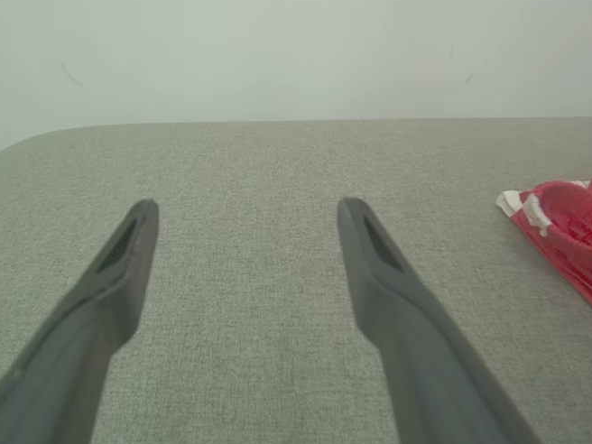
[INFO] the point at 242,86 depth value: 0.65 m.
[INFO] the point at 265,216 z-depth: 0.32 m.
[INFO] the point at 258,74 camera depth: 0.64 m.
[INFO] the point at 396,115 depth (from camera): 0.69 m.
